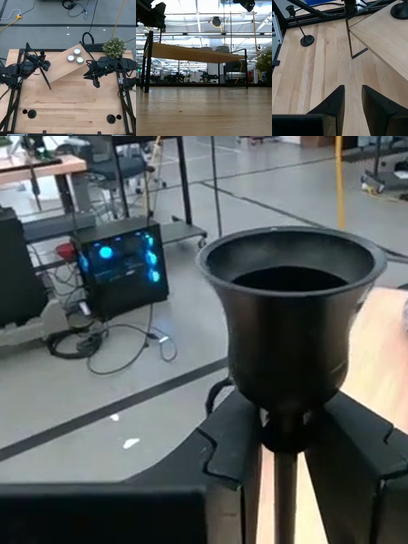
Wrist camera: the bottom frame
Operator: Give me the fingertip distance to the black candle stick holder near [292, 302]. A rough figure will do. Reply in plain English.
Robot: The black candle stick holder near [292, 302] sits 5 cm from the gripper's fingertips.
